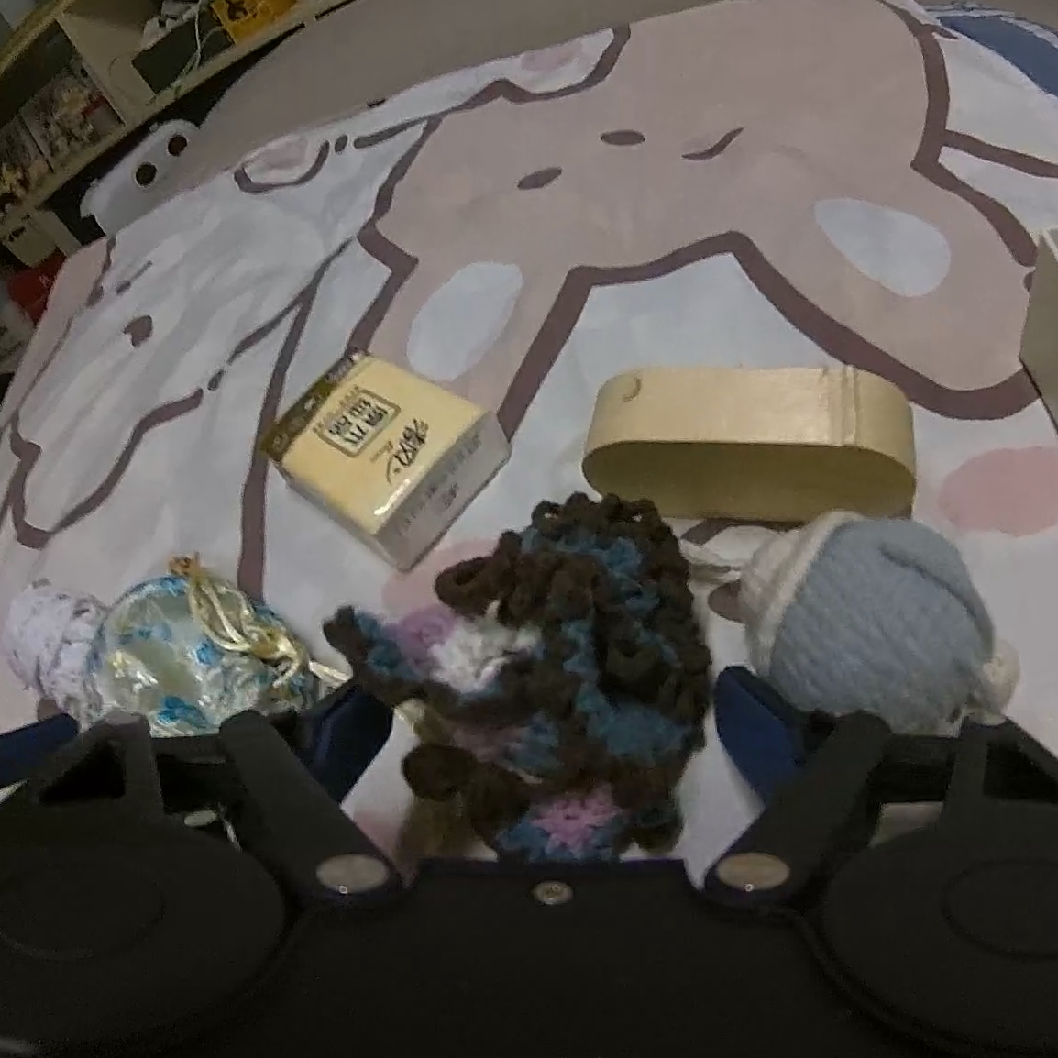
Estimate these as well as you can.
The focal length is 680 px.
Q: In this image, is the small tan box at pixel (393, 454) narrower than 91 mm?
A: yes
Q: Distance from camera: which is greater, the small tan box at pixel (393, 454) or the cartoon-print blanket at pixel (806, 176)?
A: cartoon-print blanket
